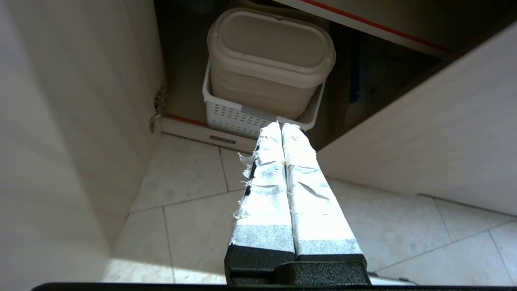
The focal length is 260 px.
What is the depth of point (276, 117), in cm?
56.3
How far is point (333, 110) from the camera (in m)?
0.75
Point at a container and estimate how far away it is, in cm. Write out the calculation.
Location: (272, 51)
Opposite edges: (208, 46), (325, 78)
Span in pixels = √((325 - 208)² + (78 - 46)²) = 121 px
Real span ≈ 21.7 cm
Depth = focal length × real span / span in pixels = 260 × 21.7 / 121 = 46.6 cm
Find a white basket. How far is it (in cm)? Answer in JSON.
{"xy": [234, 118], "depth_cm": 62.7}
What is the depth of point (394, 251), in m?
0.82
